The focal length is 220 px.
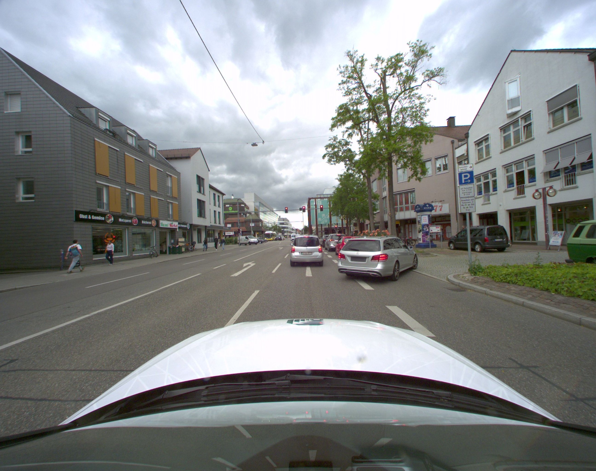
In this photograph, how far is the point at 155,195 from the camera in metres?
20.8

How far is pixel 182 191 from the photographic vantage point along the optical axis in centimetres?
2756

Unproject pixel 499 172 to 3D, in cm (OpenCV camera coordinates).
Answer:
(1754, -537, 1981)

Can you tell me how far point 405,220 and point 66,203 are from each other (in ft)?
123

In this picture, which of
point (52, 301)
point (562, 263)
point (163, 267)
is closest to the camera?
point (52, 301)

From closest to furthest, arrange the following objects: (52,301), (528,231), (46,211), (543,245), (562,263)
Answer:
(52,301)
(562,263)
(46,211)
(543,245)
(528,231)

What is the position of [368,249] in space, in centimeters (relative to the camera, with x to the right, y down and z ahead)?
(209, 48, 698)

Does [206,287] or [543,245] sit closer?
[206,287]

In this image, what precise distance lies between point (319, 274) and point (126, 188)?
1753 cm

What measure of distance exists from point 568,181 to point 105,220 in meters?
31.3

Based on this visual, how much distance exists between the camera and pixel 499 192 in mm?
19891

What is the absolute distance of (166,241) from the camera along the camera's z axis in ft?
76.4

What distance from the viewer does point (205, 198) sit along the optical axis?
3147cm

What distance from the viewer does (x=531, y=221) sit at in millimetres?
19853

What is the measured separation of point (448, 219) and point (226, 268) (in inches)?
1216

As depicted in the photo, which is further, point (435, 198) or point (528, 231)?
point (435, 198)

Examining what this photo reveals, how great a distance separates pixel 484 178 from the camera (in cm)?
2178

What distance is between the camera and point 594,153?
13.4 m

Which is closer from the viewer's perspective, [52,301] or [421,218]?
[52,301]

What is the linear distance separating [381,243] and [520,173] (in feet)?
70.9

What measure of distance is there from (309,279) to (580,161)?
1919 centimetres

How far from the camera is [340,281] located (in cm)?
733

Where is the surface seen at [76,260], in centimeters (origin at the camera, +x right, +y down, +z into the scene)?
(-1181, 135, 1169)
